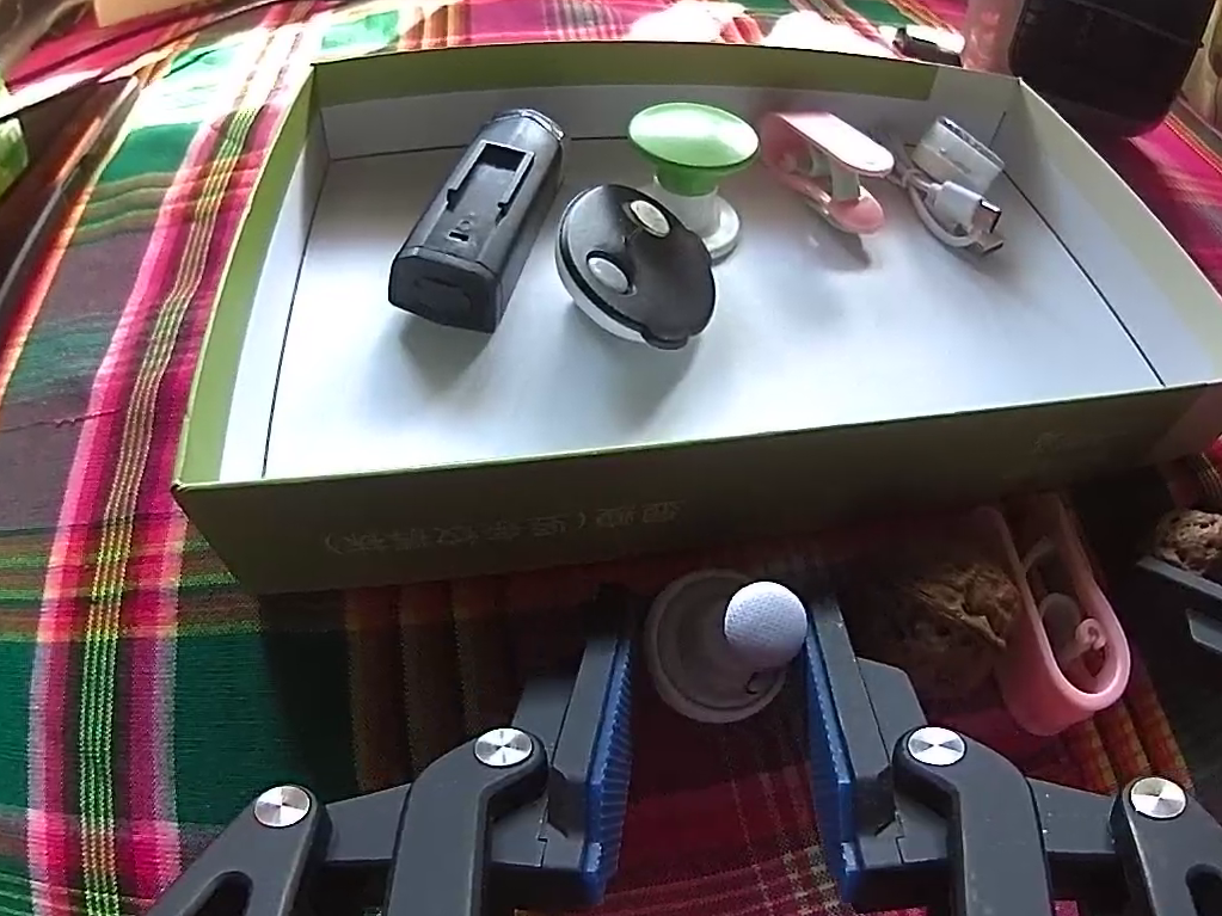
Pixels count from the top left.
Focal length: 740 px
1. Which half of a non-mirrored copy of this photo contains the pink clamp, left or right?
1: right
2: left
1
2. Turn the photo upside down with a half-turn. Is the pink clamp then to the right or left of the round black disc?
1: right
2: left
2
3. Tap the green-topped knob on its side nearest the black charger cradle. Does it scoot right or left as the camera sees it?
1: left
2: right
2
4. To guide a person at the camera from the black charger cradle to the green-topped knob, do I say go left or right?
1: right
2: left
1
